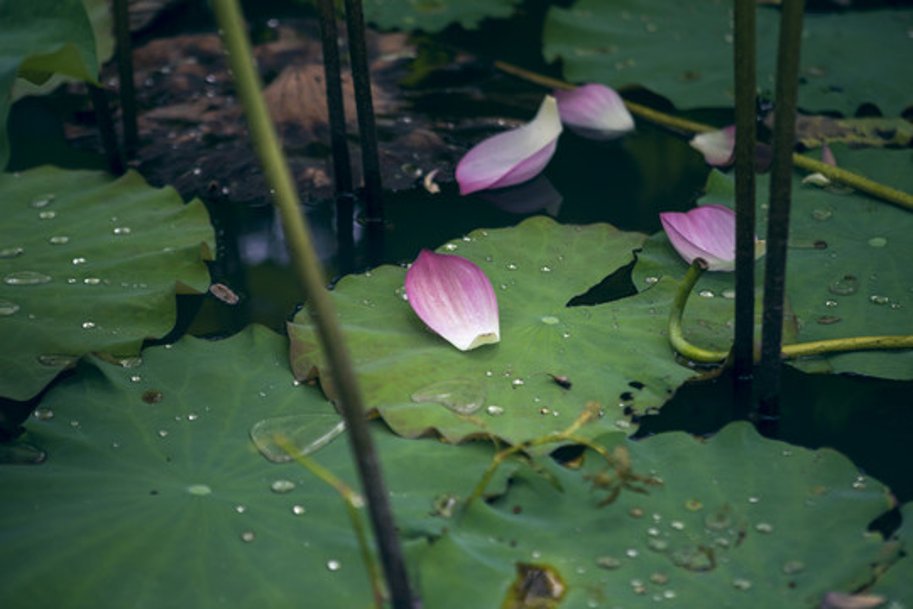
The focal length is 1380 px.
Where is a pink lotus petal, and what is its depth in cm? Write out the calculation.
Location: (511, 153)
Edge pixels: (460, 188), (560, 120)
Apparent size = sqrt((560 - 460)^2 + (188 - 120)^2) = 121 px
Physical size ≈ 12.5 cm
Distance from the camera = focal length * physical size / apparent size = 1380 * 12.5 / 121 = 142.6 cm
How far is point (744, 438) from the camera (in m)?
1.042
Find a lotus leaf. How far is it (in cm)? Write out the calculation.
Location: (526, 345)
Edge pixels: (293, 359), (665, 329)
Apparent size = sqrt((665 - 293)^2 + (359 - 329)^2) = 373 px
Physical size ≈ 31.0 cm
Distance from the camera = focal length * physical size / apparent size = 1380 * 31.0 / 373 = 114.7 cm
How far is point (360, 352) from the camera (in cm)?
115.0
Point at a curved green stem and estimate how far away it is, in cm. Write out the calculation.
Location: (677, 320)
Edge pixels: (692, 263), (694, 361)
Apparent size = sqrt((694 - 692)^2 + (361 - 263)^2) = 98 px
Physical size ≈ 8.1 cm
Distance from the camera = focal length * physical size / apparent size = 1380 * 8.1 / 98 = 114.1 cm
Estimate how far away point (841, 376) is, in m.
1.148
